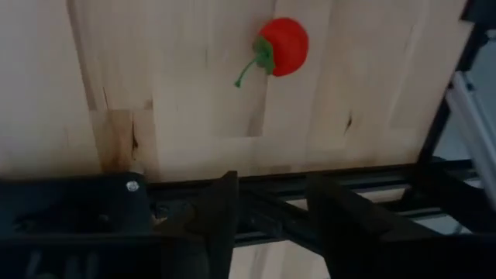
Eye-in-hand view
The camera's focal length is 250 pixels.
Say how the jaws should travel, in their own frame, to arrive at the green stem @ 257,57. Left 0.005 metres, then up 0.051 metres, then forward 0.088 metres
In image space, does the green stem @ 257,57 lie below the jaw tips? Nope
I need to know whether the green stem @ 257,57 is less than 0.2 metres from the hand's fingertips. Yep
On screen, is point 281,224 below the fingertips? Yep
